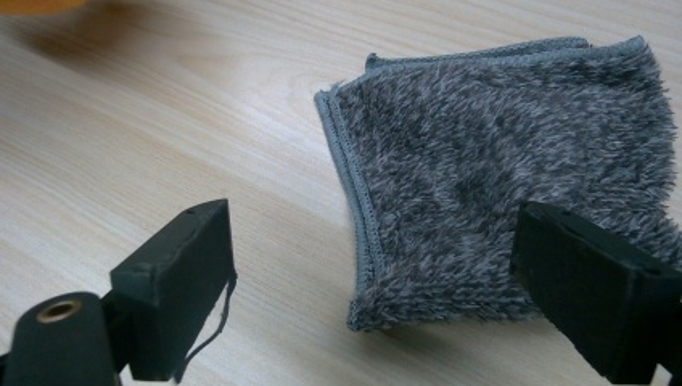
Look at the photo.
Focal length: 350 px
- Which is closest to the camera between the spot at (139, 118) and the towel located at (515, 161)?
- The towel located at (515, 161), by the look of it.
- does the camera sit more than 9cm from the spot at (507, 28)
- Yes
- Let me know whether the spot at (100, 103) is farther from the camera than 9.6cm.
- Yes
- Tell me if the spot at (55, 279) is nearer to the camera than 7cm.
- No
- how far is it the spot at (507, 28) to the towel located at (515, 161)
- Straight line: 12cm.
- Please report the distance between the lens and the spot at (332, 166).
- The camera is 18cm from the spot at (332, 166).
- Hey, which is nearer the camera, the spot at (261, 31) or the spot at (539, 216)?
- The spot at (539, 216) is closest.
